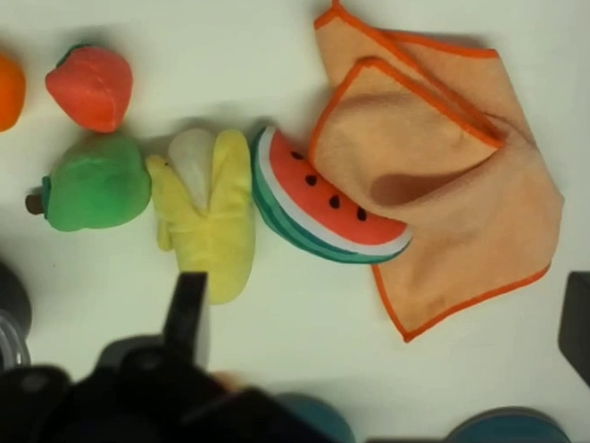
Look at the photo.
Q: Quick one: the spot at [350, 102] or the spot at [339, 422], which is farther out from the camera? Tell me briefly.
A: The spot at [339, 422] sits farther back.
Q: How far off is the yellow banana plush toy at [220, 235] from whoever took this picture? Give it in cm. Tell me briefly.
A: The camera is 44.0 cm from the yellow banana plush toy at [220, 235].
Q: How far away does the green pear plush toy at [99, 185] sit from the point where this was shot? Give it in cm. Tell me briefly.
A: Around 41.1 cm.
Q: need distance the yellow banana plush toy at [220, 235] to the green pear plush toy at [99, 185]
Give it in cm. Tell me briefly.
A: 8.6 cm or so.
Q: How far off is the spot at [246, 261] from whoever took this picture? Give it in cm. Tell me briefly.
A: About 45.9 cm from the camera.
